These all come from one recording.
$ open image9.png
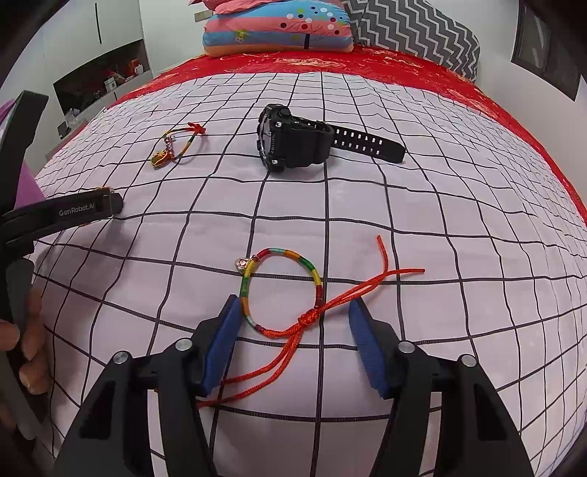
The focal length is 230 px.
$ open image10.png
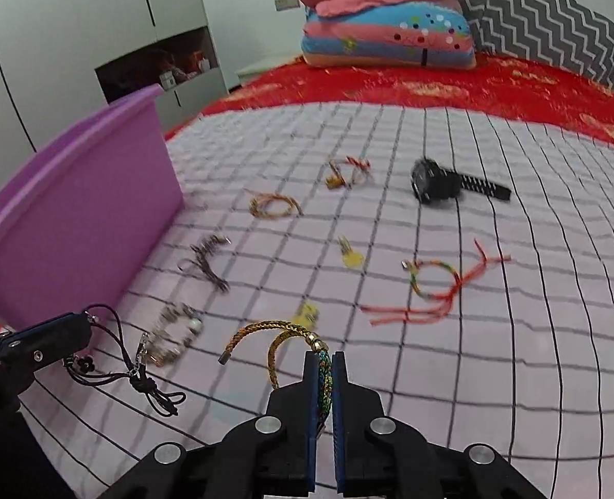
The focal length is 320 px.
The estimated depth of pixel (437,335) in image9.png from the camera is 9.9cm.
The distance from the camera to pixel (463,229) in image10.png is 32.3cm.
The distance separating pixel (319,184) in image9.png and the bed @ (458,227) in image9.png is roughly 11.5cm.
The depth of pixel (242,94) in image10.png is 97.2cm.
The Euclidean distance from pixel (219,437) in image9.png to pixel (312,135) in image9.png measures 19.0cm.
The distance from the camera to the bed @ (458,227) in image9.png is 14.0cm.
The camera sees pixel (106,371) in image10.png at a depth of 25.8cm.
